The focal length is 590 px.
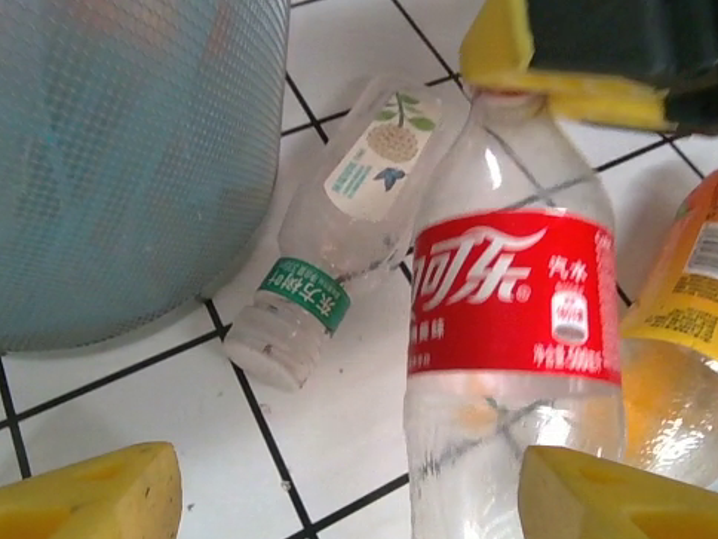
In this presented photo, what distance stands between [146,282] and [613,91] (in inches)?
7.29

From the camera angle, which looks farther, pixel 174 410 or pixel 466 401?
pixel 174 410

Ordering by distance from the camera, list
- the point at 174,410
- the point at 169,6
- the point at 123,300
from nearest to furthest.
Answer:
the point at 169,6 < the point at 123,300 < the point at 174,410

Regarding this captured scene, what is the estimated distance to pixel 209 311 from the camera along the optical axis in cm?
29.0

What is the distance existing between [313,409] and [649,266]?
0.660 feet

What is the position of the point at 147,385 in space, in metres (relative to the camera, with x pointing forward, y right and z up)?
(0.270, -0.098, -0.054)

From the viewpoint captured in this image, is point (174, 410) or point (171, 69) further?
point (174, 410)

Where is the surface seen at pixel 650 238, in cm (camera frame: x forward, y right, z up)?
(33.7, 16.6, 1.8)

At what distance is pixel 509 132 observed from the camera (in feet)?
0.601

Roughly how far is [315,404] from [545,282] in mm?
149

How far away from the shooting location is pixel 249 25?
0.178 meters

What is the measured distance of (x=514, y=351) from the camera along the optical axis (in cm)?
15.3

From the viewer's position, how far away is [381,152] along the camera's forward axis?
10.70 inches

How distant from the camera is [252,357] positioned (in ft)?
0.787

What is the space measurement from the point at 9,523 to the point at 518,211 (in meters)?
0.137

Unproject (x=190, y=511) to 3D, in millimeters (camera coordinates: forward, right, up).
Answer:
(248, -72, -103)

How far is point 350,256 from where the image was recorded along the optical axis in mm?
259

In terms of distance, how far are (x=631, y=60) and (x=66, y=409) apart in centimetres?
26.0

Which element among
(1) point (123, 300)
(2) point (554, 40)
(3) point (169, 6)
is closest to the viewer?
(3) point (169, 6)

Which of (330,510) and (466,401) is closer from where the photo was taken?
(466,401)

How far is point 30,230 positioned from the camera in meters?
0.175

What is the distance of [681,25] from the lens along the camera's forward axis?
0.509 ft

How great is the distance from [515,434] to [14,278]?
0.553 ft
